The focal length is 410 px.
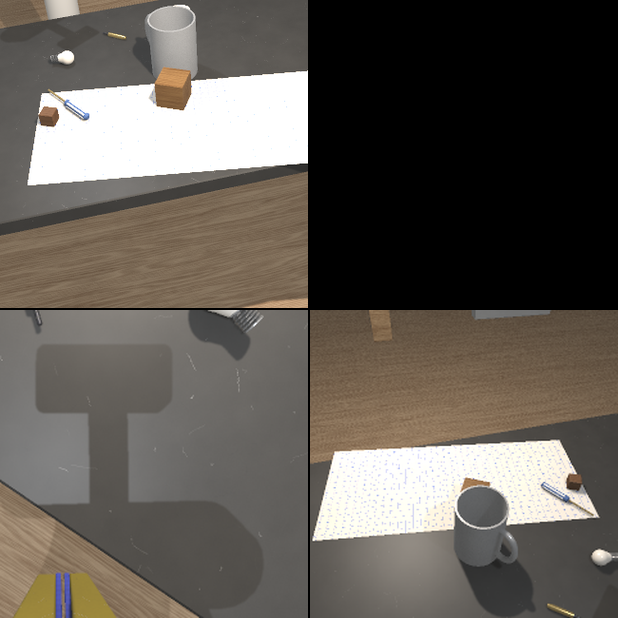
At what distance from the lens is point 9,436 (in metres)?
0.249

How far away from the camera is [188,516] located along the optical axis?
27.5cm

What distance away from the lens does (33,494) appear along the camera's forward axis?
0.832ft

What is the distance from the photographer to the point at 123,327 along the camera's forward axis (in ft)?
0.855

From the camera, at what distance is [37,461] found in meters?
0.253

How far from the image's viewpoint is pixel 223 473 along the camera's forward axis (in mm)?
278

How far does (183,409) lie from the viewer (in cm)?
27.1

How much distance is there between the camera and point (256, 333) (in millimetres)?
278
